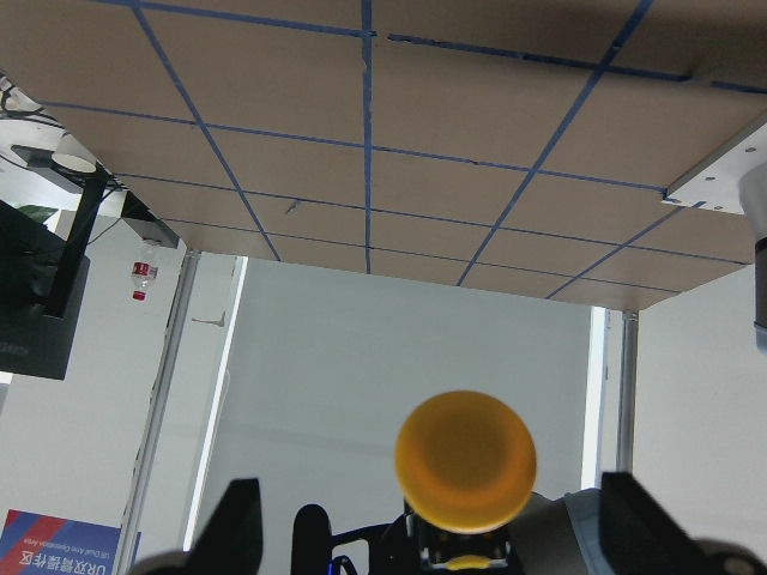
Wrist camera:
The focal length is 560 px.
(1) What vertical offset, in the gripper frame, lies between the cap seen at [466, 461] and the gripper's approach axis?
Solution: Up 0.010m.
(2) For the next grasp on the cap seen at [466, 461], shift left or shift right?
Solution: Right.
